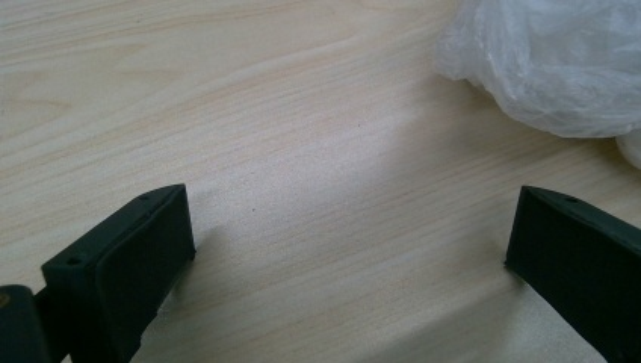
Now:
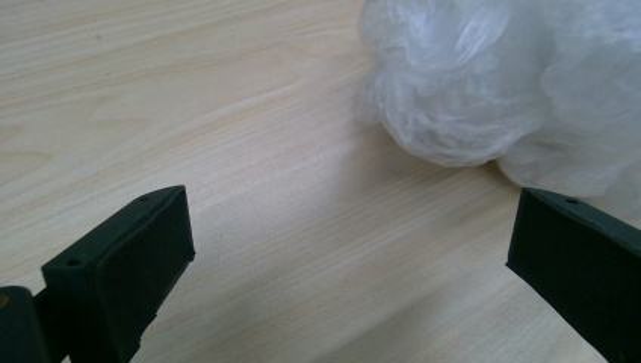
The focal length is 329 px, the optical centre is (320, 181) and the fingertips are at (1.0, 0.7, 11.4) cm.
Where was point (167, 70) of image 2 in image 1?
[203, 18]
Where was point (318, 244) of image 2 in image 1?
[372, 230]
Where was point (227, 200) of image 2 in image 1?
[263, 168]
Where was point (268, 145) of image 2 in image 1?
[316, 107]
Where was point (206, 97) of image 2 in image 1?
[246, 50]
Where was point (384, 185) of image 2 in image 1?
[460, 162]
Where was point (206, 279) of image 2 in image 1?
[233, 260]
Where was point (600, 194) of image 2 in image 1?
out of view
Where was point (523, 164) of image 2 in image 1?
out of view
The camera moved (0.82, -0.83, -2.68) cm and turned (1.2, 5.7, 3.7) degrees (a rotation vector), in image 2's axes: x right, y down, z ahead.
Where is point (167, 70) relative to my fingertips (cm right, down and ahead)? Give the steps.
In image 1: (203, 18)
Lens distortion: small
Without the rotation = (203, 18) rotated by (-1.2, -5.7, -3.7) degrees = (155, 29)
Disparity in y = 29 - 70 = -41 px
Pixels from centre = 29 - 181 = -152 px
Depth = (focal length · move down - pixels from centre · move ahead) / disparity = (329 · (-0.83) - (-152) · (-2.68)) / (-41) = (-273.07 - 407.36) / (-41) = -680.43 / (-41) = 16.6 cm
Right of the camera = (x - centre x) · depth / focal length = (167 - 320) · 16.6 / 329 = -7.7 cm
Down from the camera = (y - centre y) · depth / focal length = (70 - 181) · 16.6 / 329 = -5.6 cm
Offset = (right, down, depth) - fingertips = (-7.7, -5.6, 16.6) - (1.0, 0.7, 11.4) = (-8.7, -6.3, 5.2) cm
Is that point where the fingertips would close? no
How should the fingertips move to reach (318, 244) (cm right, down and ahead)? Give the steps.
In image 1: (372, 230)
Lens distortion: small
Without the rotation = (372, 230) rotated by (-1.2, -5.7, -3.7) degrees = (342, 234)
Disparity in x = 342 - 318 = 24 px
Pixels from centre = 342 - 320 = 22 px
Depth = (focal length · move right - pixels from centre · move ahead) / disparity = (329 · 0.82 - 22 · (-2.68)) / 24 = (269.78 - (-58.96)) / 24 = 328.74 / 24 = 13.7 cm
Right of the camera = (x - centre x) · depth / focal length = (318 - 320) · 13.7 / 329 = -0.1 cm
Down from the camera = (y - centre y) · depth / focal length = (244 - 181) · 13.7 / 329 = 2.6 cm
Offset = (right, down, depth) - fingertips = (-0.1, 2.6, 13.7) - (1.0, 0.7, 11.4) = (-1.1, 1.9, 2.3) cm
Is that point where the fingertips would close? no
